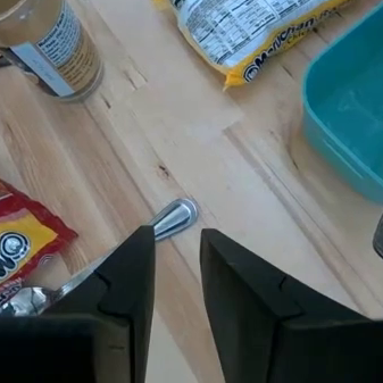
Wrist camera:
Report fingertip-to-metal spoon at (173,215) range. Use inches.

The metal spoon at (173,215) is 6.2 inches away.

